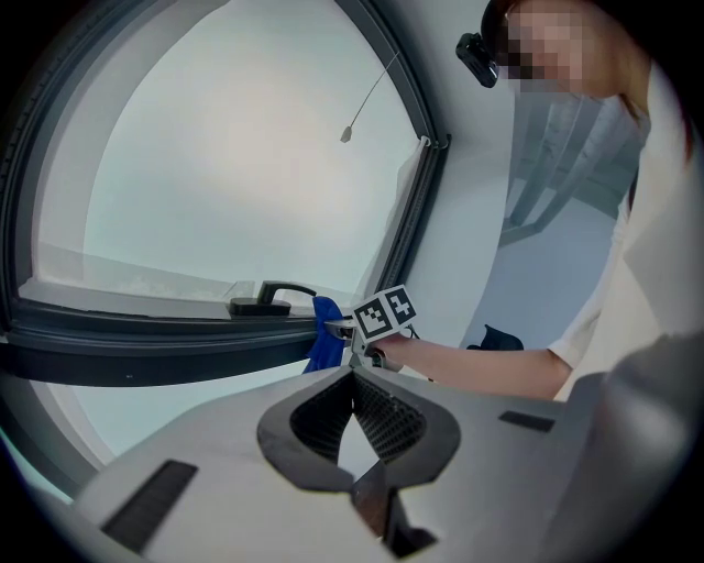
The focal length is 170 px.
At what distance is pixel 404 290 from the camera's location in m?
0.269

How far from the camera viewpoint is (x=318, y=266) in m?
0.387

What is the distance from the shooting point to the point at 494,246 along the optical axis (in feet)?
1.400

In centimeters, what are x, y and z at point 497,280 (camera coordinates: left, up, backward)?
(-124.9, 1.3, -114.6)

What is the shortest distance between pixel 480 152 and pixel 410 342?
77.7 cm

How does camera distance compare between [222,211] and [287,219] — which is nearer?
[222,211]

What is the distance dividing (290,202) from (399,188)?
1.331 feet

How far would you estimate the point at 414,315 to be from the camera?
25.6cm

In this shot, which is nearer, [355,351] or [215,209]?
[215,209]

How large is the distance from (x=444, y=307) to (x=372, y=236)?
32.7 cm

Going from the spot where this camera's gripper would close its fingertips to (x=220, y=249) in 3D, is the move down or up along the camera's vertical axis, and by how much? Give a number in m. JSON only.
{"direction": "up", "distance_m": 0.105}

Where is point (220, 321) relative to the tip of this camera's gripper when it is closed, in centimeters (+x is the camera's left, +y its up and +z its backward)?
(19.7, -0.4, -9.2)

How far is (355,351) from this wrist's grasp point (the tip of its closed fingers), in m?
0.180

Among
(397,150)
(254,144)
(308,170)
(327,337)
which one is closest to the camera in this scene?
(254,144)

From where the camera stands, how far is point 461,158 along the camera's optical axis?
19.81 inches

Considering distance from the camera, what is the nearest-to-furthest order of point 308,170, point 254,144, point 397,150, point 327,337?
1. point 254,144
2. point 308,170
3. point 327,337
4. point 397,150

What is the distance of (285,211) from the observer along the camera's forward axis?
27.6cm

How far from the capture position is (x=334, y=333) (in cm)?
33.7

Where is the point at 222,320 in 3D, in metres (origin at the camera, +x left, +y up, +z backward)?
(0.189, -0.056, -0.206)

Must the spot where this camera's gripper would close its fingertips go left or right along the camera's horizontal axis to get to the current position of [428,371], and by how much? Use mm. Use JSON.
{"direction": "right", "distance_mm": 115}

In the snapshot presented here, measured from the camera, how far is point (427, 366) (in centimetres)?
23.3

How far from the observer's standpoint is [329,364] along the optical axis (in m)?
0.355

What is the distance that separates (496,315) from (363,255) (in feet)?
4.175

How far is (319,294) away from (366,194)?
0.297 m

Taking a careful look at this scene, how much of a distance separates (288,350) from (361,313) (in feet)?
0.555

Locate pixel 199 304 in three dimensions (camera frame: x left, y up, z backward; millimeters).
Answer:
(236, -34, -205)

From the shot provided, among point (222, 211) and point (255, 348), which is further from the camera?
point (255, 348)
